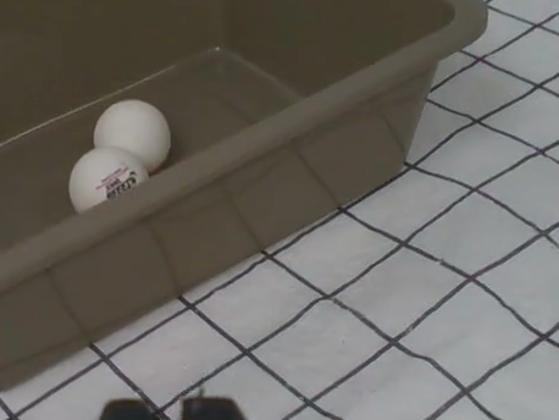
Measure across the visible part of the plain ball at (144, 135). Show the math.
Actual size ≈ 4.0 cm
Edge pixels: (102, 115), (169, 147)
Size in the image = √((169 − 102)² + (147 − 115)²) = 74 px
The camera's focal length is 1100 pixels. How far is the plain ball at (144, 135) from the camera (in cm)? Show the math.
Depth = focal length × actual size / size in the image = 1100 × 4.0 / 74 = 59.5 cm
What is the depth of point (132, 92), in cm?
66.2
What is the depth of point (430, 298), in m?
0.511
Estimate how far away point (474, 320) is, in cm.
49.7
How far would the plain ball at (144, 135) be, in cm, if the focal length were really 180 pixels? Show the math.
Depth = focal length × actual size / size in the image = 180 × 4.0 / 74 = 9.7 cm
